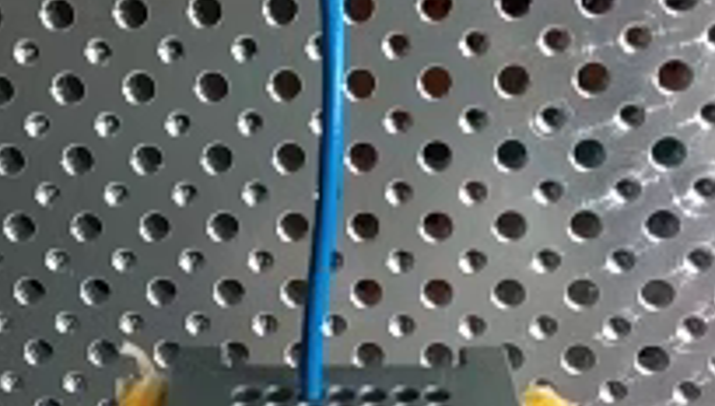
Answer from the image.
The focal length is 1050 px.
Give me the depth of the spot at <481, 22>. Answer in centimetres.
27.6

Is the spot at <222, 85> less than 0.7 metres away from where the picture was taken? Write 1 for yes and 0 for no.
1

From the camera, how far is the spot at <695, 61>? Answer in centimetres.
27.4

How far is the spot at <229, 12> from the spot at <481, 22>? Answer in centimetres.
6.6

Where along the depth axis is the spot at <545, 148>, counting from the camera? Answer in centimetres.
28.4

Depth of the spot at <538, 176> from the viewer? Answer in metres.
0.287

